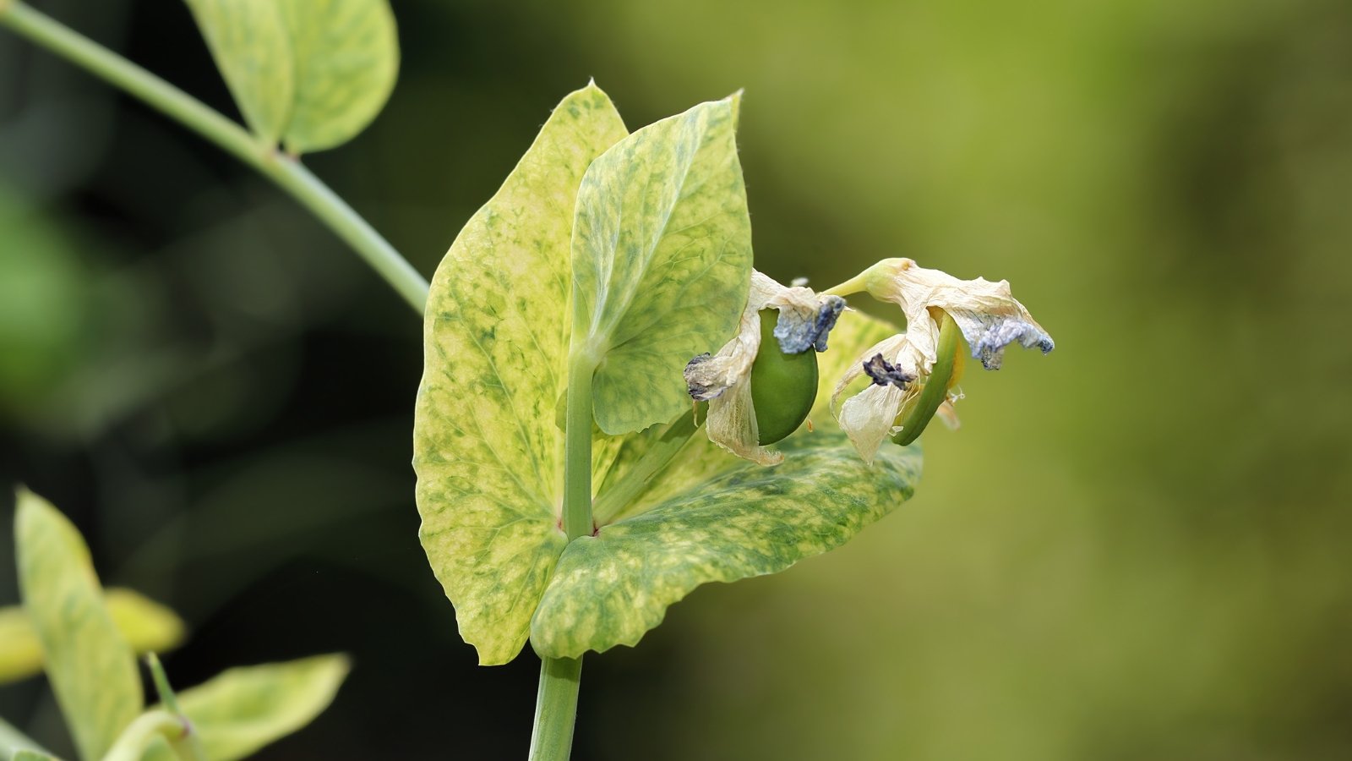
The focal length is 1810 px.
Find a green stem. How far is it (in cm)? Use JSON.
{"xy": [575, 526], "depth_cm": 22.7}
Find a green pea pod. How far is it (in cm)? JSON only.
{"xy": [932, 385], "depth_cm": 22.1}
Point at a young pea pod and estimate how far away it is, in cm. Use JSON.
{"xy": [781, 385], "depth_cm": 21.8}
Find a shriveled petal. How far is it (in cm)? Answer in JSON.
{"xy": [921, 340], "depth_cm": 22.0}
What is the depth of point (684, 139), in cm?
21.0
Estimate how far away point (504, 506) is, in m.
0.231
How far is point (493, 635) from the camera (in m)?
0.230
